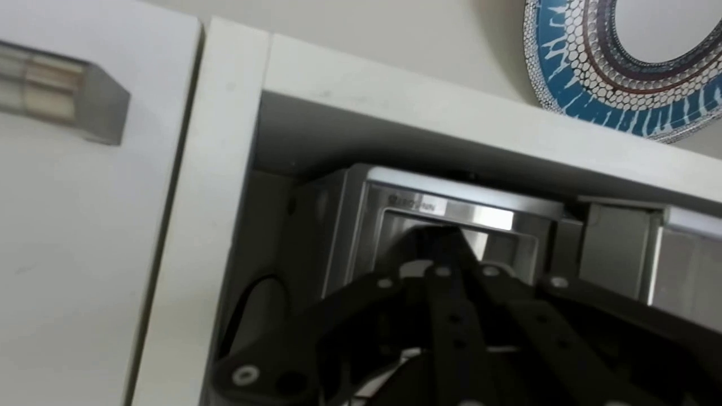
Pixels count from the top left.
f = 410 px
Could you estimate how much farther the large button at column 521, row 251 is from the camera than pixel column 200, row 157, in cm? About 4.0 cm
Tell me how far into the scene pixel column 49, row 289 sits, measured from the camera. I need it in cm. About 11.9 cm
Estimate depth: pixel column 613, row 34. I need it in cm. About 53.2 cm
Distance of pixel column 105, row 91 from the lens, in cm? About 10.5 cm
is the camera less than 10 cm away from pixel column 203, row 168 No
